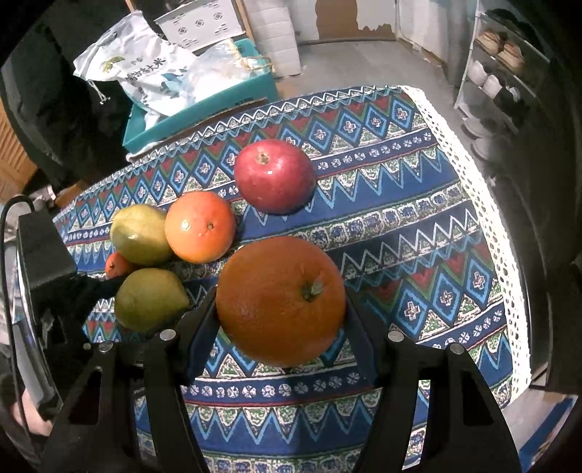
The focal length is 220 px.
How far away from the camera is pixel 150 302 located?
16.6cm

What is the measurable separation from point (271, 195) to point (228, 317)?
118mm

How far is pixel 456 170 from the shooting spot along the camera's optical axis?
170 mm

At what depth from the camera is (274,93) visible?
0.390 meters

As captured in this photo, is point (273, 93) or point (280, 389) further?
point (273, 93)

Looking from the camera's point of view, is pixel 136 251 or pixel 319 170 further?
pixel 319 170

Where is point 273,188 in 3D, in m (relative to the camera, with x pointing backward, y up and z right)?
(-0.181, 0.039, -0.006)

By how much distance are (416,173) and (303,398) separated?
0.233m

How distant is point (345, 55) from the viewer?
0.943 m

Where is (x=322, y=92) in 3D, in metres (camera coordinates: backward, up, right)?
(-0.248, 0.188, 0.054)

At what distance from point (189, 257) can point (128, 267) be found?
0.087 meters

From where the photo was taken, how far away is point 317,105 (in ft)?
0.792

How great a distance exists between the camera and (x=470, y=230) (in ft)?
0.495

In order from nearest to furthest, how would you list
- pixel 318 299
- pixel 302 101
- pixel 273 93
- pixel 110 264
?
pixel 318 299 < pixel 110 264 < pixel 302 101 < pixel 273 93

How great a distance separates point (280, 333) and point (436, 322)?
0.147 m

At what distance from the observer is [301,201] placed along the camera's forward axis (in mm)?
200

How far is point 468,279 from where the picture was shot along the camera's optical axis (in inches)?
5.62

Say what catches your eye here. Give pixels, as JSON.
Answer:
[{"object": "shoe rack", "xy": [501, 65]}]
